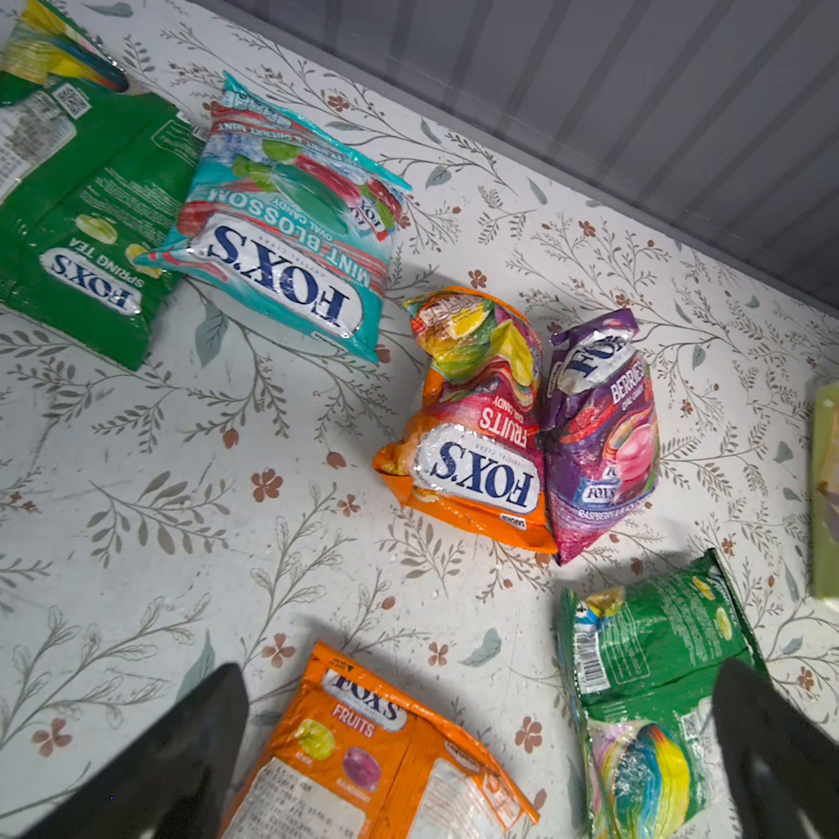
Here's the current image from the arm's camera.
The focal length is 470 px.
hey, is the teal packet at pixel [284, 231] to the right of the gripper right now?
A: No B: Yes
A
Considering only vertical motion in the image, which direction moves the gripper away from the teal packet at pixel [284, 231]?
A: up B: down
B
In camera-relative terms, what left/right, up/down and forward/back movement carries the teal packet at pixel [284, 231] to the position of the green packet at pixel [33, 190]?
A: right 10.2 centimetres; up 0.2 centimetres; back 4.3 centimetres B: left 10.2 centimetres; up 0.2 centimetres; back 4.3 centimetres
B
